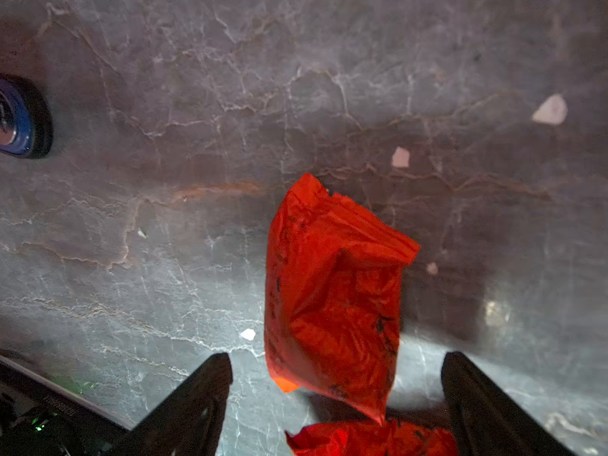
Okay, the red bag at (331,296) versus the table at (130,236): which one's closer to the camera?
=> The red bag.
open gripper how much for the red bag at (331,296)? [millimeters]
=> Approximately 52 millimeters.
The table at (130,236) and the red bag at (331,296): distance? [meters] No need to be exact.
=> Approximately 0.13 meters.
